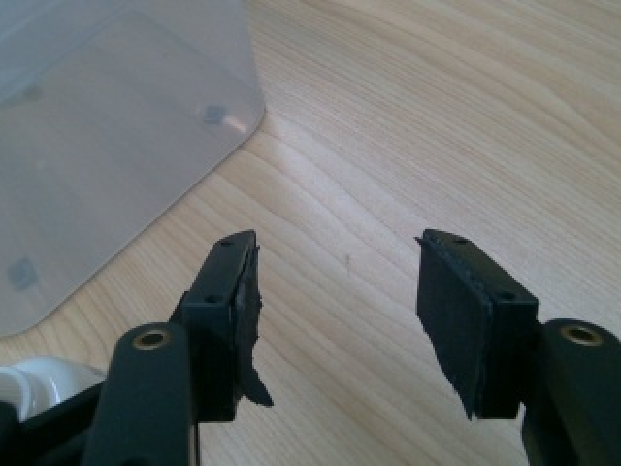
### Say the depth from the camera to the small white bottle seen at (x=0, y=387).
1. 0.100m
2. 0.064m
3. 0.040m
1

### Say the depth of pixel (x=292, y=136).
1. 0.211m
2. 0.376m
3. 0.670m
1

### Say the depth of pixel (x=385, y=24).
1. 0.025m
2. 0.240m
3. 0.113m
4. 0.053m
2

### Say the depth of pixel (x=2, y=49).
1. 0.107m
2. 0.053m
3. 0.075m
1

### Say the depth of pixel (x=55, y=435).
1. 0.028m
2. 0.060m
2

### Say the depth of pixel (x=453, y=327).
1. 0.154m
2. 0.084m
2

